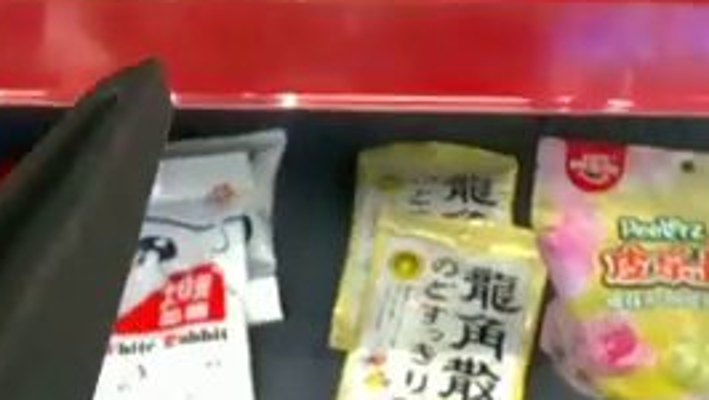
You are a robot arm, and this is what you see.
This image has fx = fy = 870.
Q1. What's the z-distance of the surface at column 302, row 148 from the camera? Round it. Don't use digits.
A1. Seventy-seven centimetres.

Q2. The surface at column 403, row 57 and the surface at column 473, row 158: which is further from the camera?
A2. The surface at column 473, row 158.

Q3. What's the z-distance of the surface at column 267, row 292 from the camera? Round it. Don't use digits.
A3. Sixty-six centimetres.

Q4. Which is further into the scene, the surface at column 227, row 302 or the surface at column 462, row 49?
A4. The surface at column 227, row 302.

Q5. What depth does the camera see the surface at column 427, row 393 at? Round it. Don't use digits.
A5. Sixty-one centimetres.

